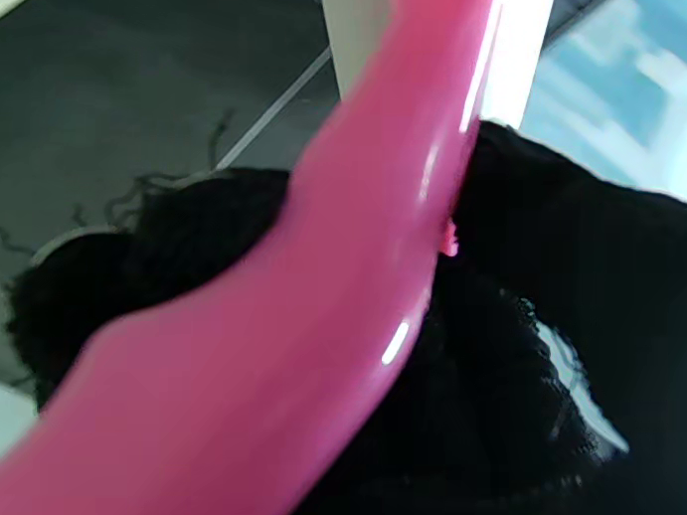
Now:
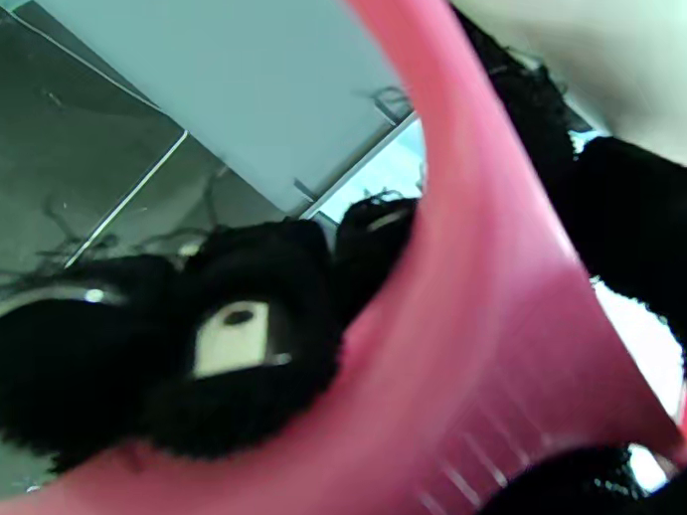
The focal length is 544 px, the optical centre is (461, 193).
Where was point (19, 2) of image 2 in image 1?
out of view
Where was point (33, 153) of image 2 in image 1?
[218, 37]
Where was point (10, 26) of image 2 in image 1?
out of view
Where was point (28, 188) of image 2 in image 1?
[213, 69]
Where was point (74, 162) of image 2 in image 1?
[251, 49]
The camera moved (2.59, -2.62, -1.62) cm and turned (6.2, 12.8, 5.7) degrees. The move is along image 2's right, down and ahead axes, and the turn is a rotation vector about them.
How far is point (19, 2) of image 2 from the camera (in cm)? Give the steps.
In image 1: out of view, so can't triangulate
Depth ≈ 45.0 cm
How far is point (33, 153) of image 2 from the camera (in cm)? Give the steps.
In image 1: (218, 37)
Lens distortion: small
With the camera's turn undone = (218, 37) rotated by (-6.2, -12.8, -5.7) degrees = (48, 116)
Shift in y = 116 - 153 = -37 px
Pixels from centre = 116 - 193 = -77 px
Depth = (focal length × move down - pixels from centre × move ahead) / shift = (544 × (-2.62) - (-77) × (-1.62)) / (-37) = (-1425.28 - 124.74) / (-37) = -1550.02 / (-37) = 41.9 cm
